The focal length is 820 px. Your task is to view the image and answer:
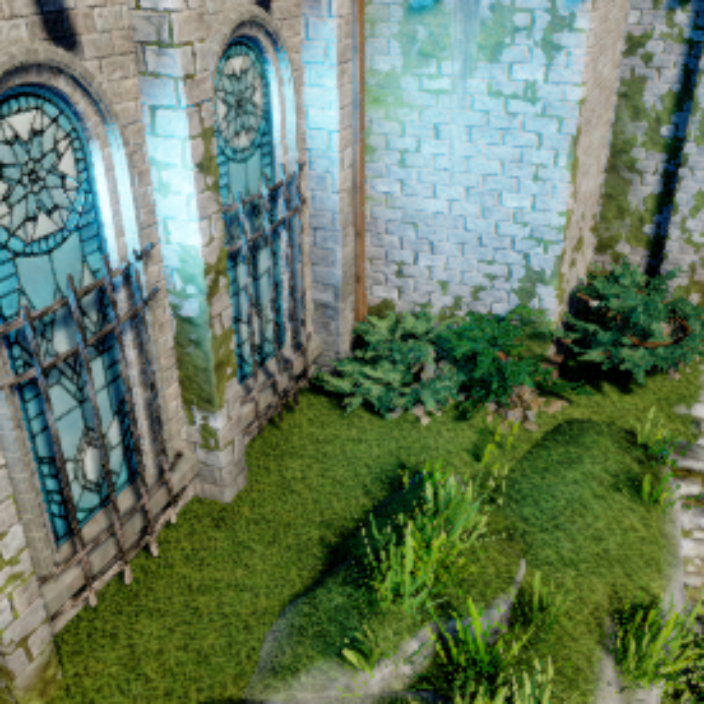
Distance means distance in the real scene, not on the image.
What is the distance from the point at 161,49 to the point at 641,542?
6566mm

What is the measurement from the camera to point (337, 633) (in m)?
6.82

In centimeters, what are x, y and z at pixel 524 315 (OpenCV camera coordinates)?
(226, -46, 1067)

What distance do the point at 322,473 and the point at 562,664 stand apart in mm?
3517

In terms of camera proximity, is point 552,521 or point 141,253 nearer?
point 141,253

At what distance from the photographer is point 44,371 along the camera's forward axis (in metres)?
6.20

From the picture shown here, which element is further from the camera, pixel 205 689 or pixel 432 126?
pixel 432 126

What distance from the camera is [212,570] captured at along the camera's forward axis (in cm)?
787

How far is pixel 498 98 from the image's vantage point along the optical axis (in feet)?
32.8

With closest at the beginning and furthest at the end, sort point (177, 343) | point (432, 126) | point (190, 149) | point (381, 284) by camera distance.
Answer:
point (190, 149), point (177, 343), point (432, 126), point (381, 284)

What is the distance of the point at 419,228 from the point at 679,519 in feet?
16.3

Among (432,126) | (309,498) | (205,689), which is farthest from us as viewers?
(432,126)

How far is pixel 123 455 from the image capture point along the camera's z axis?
7.76m

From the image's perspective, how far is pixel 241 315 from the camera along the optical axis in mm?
9368

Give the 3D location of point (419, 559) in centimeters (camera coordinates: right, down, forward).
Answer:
(61, 186, 714)

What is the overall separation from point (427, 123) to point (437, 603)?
6.12 metres

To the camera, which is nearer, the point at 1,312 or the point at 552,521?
the point at 1,312

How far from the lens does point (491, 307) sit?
1119 cm

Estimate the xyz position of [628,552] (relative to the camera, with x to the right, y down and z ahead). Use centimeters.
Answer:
(285, 207, 823)

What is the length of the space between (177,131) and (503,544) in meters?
4.95

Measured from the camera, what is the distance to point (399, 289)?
11656 mm

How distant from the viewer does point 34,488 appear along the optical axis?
643cm

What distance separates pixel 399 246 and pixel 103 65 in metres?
5.52
